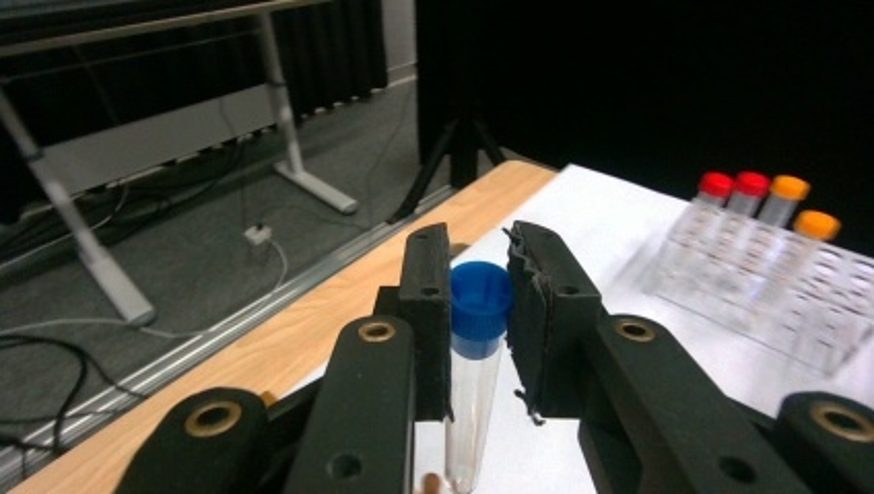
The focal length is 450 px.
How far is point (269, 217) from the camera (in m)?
1.643
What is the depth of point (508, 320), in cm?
9.6
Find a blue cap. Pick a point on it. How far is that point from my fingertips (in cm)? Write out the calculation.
Where the fingertips would meet: pixel (475, 277), depth ≈ 11.4 cm
Blue cap: pixel (481, 278), depth ≈ 9.7 cm
Ahead = object depth - fingertip depth = 9.7 - 11.4 = -1.7 cm
Right of the fingertips ≈ 0.0 cm
Down from the fingertips ≈ -0.1 cm
Distance = √(ahead² + right² + down²) = √((-1.7)² + 0.0² + (-0.1)²) = 1.7 cm
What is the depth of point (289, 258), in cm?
146.2
